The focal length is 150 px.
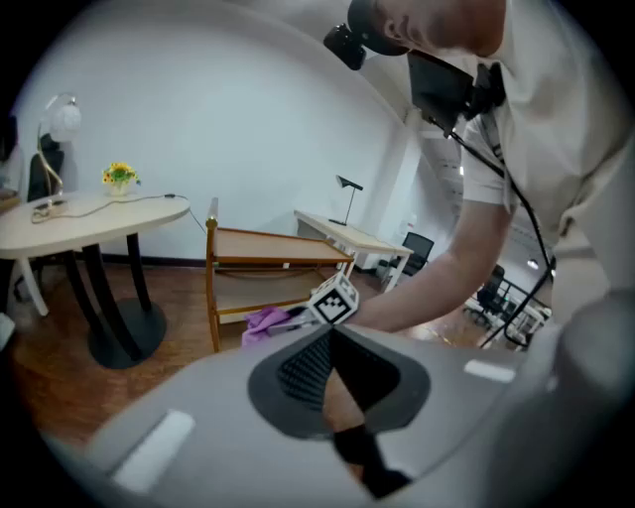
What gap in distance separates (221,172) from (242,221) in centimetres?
48.7

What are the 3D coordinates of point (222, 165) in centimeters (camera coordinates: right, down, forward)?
(-82.2, -75.0, 103.0)

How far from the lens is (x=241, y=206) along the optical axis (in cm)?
127.1

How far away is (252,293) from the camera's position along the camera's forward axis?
58.3 cm

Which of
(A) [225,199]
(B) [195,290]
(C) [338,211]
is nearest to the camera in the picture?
(B) [195,290]

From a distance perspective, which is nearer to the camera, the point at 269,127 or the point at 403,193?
the point at 269,127

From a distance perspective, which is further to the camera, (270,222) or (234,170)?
(270,222)

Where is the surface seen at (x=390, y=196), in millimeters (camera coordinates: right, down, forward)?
(1040, -840, 2022)

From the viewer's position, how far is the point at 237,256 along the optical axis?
0.418 m

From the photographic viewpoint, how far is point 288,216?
157.6cm

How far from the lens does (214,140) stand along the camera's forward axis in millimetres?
904

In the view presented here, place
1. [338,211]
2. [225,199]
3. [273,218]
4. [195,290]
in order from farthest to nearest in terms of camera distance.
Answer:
[338,211]
[273,218]
[225,199]
[195,290]

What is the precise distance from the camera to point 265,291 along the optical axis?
626mm

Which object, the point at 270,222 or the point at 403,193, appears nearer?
the point at 270,222

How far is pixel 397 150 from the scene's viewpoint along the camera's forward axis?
1.939 metres

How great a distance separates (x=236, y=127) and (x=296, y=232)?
1.204 metres

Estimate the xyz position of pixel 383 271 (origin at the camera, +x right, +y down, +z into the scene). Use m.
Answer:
(1.139, 0.319, 2.563)

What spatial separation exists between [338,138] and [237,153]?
1.133 meters

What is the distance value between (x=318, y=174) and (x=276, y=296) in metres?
1.446

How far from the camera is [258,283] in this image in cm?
66.8

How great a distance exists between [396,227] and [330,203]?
1345 millimetres

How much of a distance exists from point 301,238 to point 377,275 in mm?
2168

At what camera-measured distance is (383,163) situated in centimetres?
203.2
